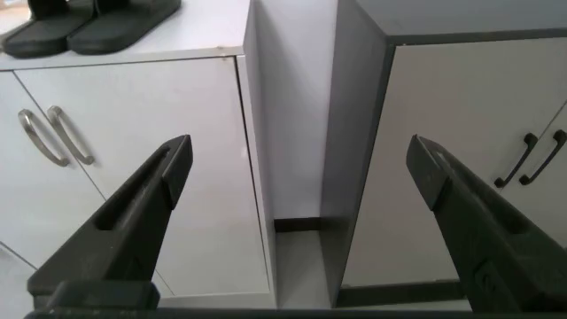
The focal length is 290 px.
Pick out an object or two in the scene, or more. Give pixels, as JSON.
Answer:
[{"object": "white cabinet", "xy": [210, 195]}]

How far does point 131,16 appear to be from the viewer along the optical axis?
465 mm
